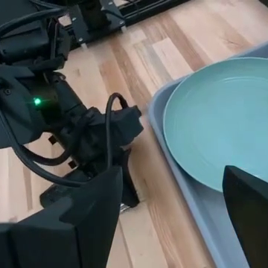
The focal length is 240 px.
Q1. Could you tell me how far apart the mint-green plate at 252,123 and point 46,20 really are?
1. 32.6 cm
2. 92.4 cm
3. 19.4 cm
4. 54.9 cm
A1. 1. 32.6 cm

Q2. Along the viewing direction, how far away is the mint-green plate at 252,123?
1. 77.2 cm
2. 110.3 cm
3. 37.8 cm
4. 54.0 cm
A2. 3. 37.8 cm

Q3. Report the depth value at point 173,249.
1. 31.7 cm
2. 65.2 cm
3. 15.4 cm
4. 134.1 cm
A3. 1. 31.7 cm

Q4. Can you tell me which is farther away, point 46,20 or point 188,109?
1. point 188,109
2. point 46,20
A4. 1. point 188,109

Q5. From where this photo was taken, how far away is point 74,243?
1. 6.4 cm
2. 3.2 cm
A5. 1. 6.4 cm

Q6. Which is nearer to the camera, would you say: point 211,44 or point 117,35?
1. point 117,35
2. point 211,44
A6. 2. point 211,44

